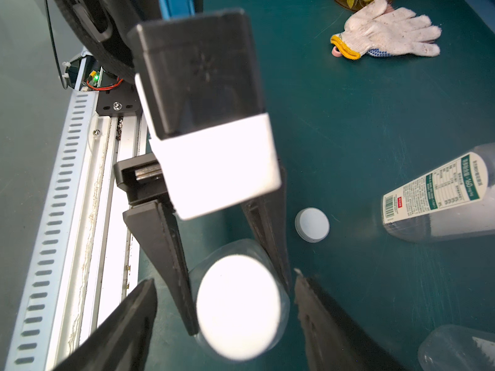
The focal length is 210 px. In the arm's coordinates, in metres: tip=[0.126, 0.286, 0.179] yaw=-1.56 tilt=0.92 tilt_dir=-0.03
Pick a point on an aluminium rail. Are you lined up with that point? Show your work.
Aluminium rail: pixel (76, 179)
Spot straight below the gripper: (223, 292)
Offset right in the image ≈ -0.202 m
Offset up in the image ≈ 0.125 m
Image right, in the arm's axes = (cos(yaw), sin(yaw)) = (cos(-1.56), sin(-1.56)) = (0.011, -1.000)
Image up, in the arm's axes = (-sin(yaw), cos(yaw)) = (1.000, 0.011)
Move = offset right × image right + offset up × image up = -0.202 × (0.011, -1.000) + 0.125 × (1.000, 0.011) = (0.123, 0.203) m
Goal = tip + move = (0.126, 0.286) + (0.123, 0.203) = (0.249, 0.489) m
Distance to move = √(0.123² + 0.203²) = 0.237 m
Lined up (within 0.02 m)? 0.237 ≥ 0.02, so no
